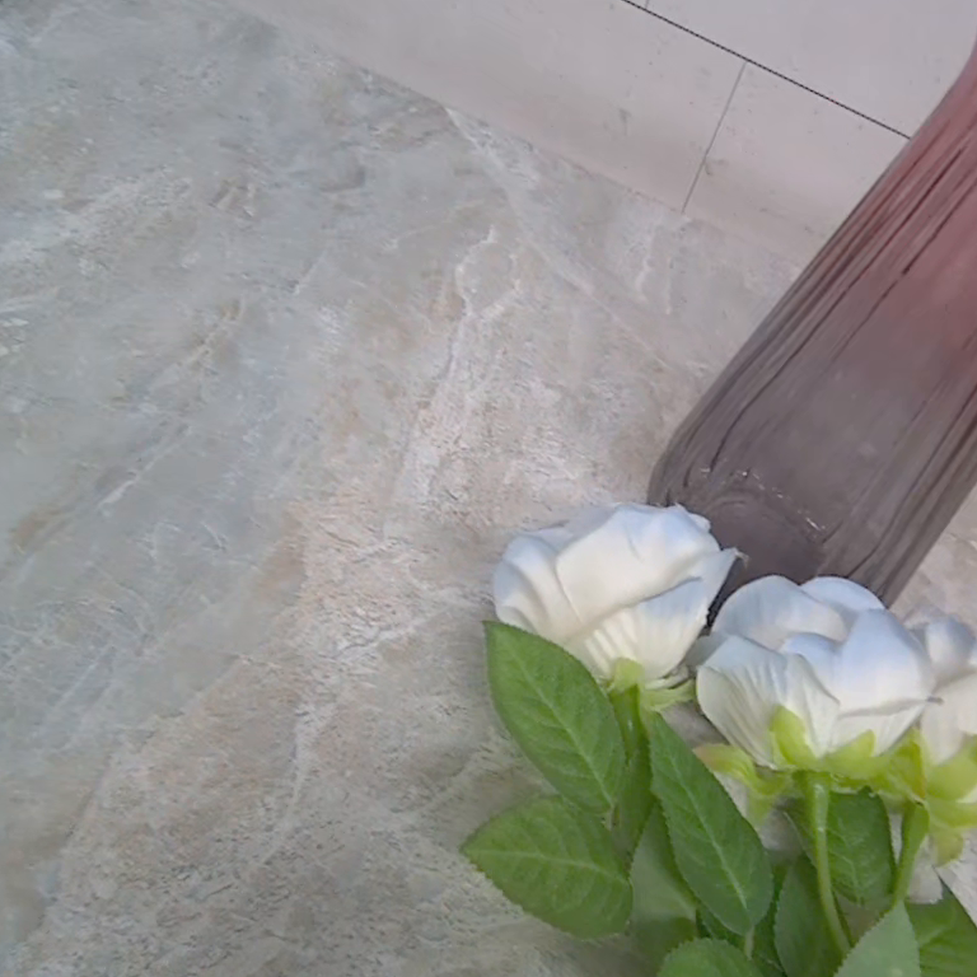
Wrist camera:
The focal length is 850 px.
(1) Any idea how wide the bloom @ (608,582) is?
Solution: About 6.0 cm across.
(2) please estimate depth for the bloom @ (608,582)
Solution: It's about 25.0 cm away.
